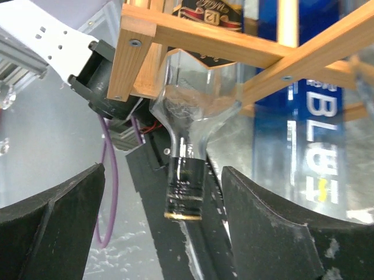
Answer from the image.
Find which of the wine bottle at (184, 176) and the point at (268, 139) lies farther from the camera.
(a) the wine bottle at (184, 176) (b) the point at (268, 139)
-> (b)
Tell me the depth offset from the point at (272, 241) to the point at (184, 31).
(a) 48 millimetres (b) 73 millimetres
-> (b)
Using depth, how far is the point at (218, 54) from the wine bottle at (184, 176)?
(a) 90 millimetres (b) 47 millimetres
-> (a)
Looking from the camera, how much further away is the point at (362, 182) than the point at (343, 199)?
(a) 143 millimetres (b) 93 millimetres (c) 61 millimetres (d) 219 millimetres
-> (c)
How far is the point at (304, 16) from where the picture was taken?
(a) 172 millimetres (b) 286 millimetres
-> (b)
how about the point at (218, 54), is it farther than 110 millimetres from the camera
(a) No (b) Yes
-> (b)
